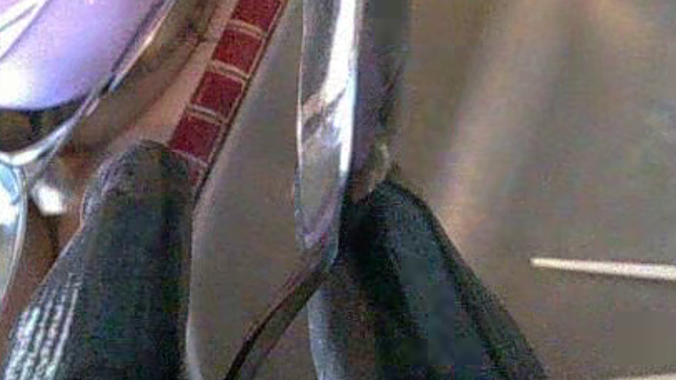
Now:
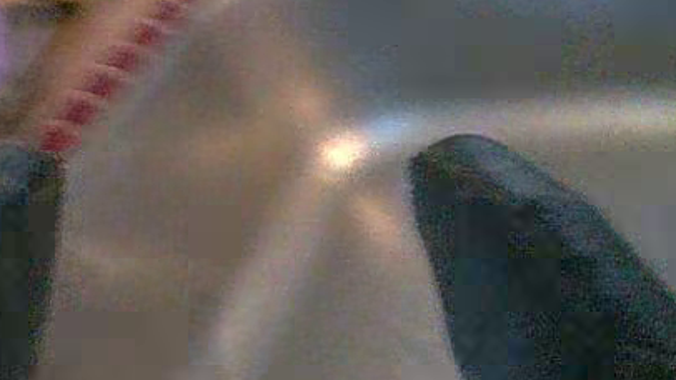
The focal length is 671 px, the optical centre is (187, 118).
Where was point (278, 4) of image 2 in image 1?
out of view
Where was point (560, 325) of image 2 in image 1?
on the gripper
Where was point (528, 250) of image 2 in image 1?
on the gripper
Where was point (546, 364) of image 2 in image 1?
on the gripper
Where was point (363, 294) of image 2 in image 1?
[617, 100]
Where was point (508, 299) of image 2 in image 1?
on the gripper
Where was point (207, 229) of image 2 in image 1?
[424, 59]
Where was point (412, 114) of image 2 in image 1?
out of view
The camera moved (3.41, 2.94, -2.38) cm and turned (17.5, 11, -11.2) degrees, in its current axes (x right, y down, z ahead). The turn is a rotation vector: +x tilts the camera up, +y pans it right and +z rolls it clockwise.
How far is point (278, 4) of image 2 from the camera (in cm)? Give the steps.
In image 1: out of view, so can't triangulate
Estimated depth ≈ 35.3 cm
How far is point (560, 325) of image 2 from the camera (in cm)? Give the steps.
In image 1: it moves with the camera, so can't triangulate
Estimated depth ≈ 6.4 cm
